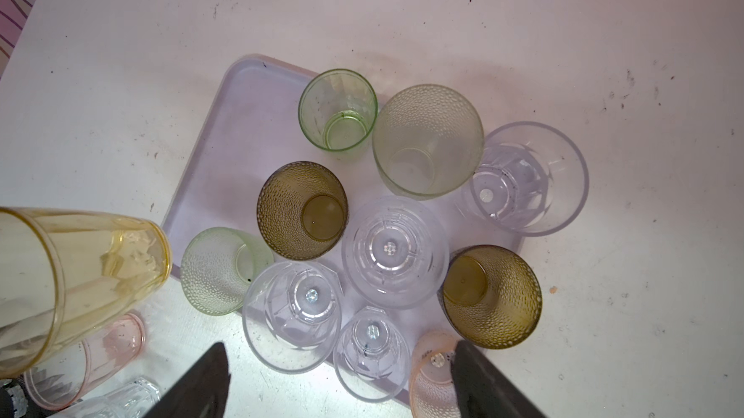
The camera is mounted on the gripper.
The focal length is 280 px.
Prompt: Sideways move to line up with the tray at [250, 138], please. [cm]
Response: left: 11.4 centimetres

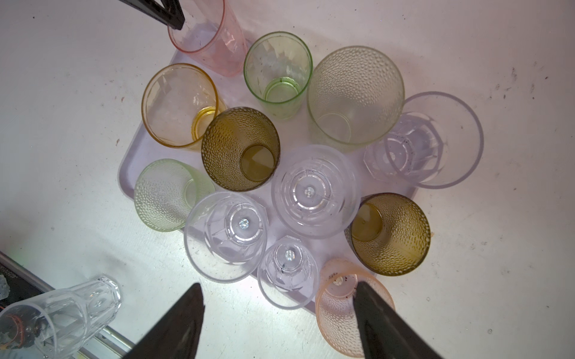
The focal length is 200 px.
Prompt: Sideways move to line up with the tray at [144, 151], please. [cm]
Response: left: 20.8 centimetres

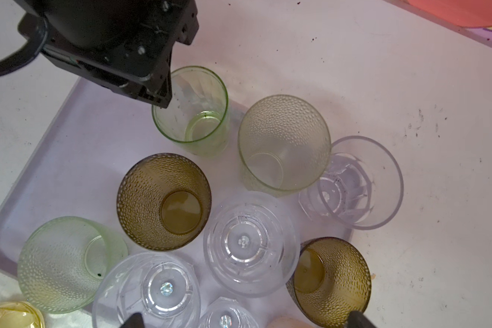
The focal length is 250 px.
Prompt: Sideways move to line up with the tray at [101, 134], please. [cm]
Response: left: 18.1 centimetres

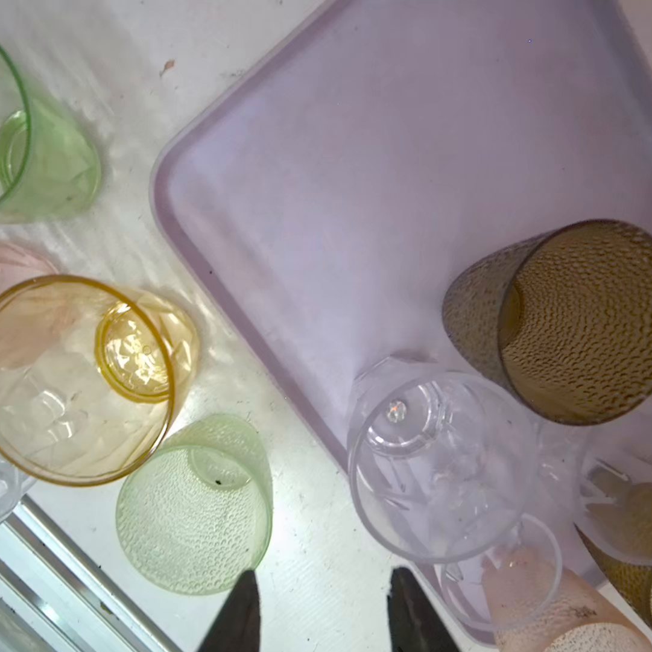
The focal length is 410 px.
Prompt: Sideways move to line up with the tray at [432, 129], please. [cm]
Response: right: 6.2 centimetres

